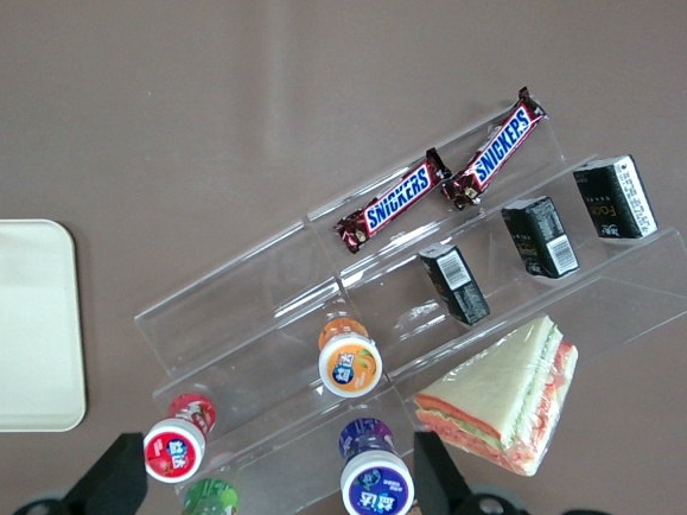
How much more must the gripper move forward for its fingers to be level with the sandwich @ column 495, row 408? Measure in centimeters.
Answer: 17.5 cm
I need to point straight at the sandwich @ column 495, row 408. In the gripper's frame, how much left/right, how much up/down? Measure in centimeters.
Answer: 14.4 cm to the right / 6.5 cm down
